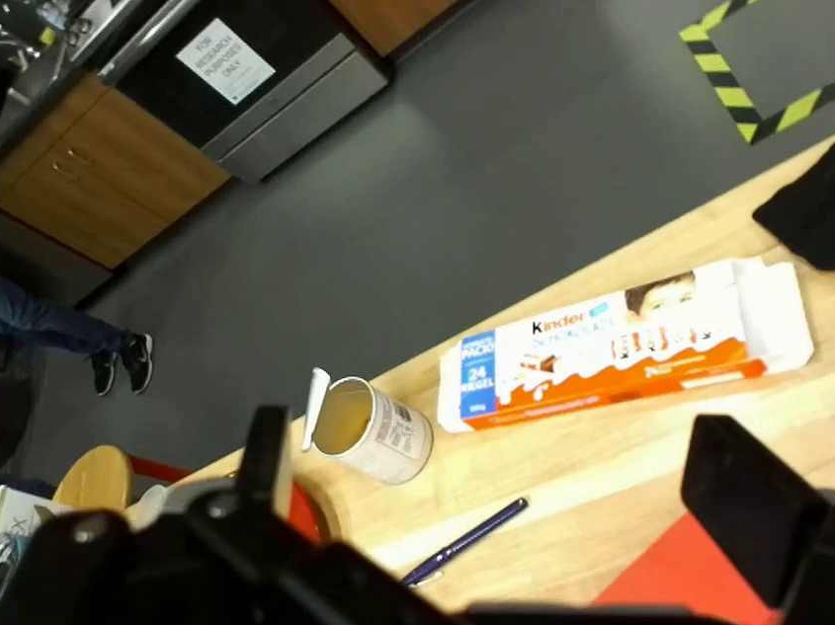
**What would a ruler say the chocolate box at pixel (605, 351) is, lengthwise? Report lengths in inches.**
It measures roughly 12.0 in.

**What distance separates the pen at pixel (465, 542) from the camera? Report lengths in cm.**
Roughly 62.8 cm from the viewpoint.

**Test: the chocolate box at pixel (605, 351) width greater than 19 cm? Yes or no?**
no

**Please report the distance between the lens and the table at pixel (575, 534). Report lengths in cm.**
The table at pixel (575, 534) sits about 57.0 cm away.

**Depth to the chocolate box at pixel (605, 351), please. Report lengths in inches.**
Roughly 23.1 in.

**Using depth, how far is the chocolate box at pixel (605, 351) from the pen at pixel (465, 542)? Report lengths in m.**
It's about 0.202 m.

